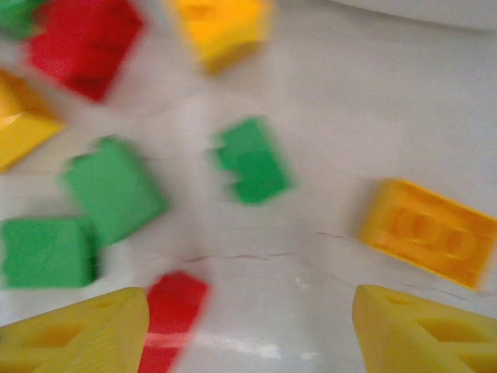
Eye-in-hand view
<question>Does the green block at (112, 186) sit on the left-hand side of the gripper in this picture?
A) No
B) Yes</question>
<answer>B</answer>
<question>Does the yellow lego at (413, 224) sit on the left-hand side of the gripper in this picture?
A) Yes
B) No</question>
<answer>B</answer>
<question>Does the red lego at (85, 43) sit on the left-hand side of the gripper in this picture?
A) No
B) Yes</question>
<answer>B</answer>
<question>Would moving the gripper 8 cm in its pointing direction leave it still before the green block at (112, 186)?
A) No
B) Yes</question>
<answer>A</answer>
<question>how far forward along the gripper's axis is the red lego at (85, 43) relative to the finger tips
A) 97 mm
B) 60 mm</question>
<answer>B</answer>
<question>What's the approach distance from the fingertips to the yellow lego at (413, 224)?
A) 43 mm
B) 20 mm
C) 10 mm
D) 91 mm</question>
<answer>A</answer>
